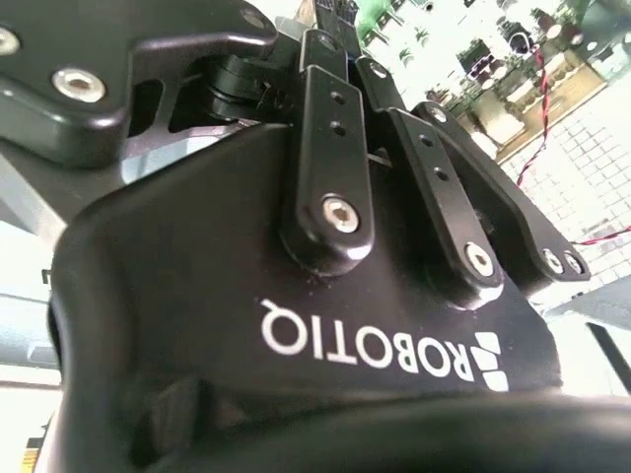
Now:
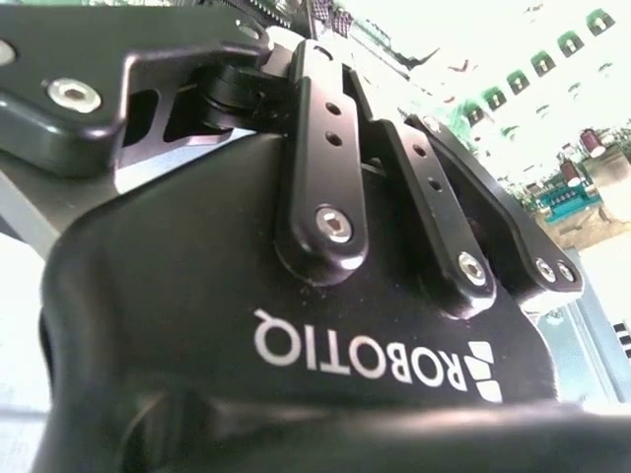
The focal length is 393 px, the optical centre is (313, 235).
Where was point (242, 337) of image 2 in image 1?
on the gripper
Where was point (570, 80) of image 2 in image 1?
[397, 51]
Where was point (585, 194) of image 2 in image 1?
hidden
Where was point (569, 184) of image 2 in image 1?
hidden
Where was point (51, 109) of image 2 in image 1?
moved
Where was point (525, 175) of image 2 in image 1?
hidden
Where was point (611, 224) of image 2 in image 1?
hidden
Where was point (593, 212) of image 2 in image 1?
hidden
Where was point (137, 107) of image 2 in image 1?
moved
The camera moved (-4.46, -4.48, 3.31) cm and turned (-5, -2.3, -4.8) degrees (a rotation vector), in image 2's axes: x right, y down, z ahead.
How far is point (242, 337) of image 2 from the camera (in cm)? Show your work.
In image 1: it moves with the camera, so can't triangulate
Depth: about 6.0 cm
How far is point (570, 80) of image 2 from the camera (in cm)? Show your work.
In image 1: (397, 51)
Lens distortion: small
Corrected for the turn = (397, 51) rotated by (5, 2.3, 4.8) degrees = (435, 14)
Shift in x = 435 - 570 = -135 px
Pixels from centre = 435 - 313 = 122 px
Depth = (focal length * move right - pixels from centre * move ahead) / shift = (393 * (-4.46) - 122 * 3.31) / (-135) = (-1752.78 - 403.82) / (-135) = -2156.6 / (-135) = 16.0 cm
